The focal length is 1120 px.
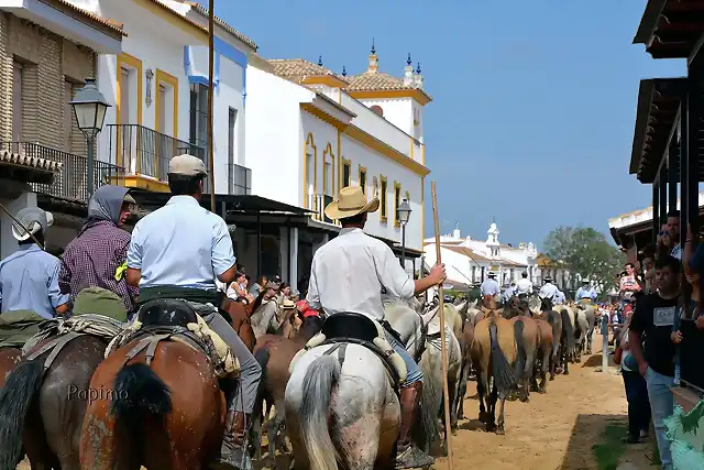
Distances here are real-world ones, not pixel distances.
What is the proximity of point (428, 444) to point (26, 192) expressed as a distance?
30.8ft

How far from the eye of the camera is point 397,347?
308 inches

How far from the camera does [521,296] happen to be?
2744cm

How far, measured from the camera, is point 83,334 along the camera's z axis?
7.44m

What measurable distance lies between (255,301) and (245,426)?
4.97 metres

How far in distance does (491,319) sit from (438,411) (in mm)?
4116

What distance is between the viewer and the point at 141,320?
22.0ft

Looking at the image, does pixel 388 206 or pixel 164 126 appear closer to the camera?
pixel 164 126

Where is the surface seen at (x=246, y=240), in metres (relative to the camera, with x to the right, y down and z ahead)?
(-2.84, 0.15, 30.38)

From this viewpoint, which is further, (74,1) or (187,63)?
(187,63)

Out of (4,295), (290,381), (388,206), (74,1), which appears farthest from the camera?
(388,206)

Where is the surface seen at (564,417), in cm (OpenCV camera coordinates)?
(322, 277, 1700)

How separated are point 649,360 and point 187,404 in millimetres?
4640

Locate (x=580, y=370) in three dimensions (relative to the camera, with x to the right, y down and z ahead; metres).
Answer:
(5.44, 3.22, 26.75)

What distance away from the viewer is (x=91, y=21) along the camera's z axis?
21.1 metres

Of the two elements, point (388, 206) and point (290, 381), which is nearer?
point (290, 381)

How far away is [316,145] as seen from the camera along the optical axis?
121 feet

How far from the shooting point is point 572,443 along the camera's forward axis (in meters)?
14.2

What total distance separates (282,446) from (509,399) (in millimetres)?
7232

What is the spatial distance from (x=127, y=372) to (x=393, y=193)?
135 feet

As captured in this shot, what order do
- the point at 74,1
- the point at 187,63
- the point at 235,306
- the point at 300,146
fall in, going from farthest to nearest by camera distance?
the point at 300,146
the point at 187,63
the point at 74,1
the point at 235,306

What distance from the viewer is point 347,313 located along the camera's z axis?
7410 mm

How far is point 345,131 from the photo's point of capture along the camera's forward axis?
3988 cm
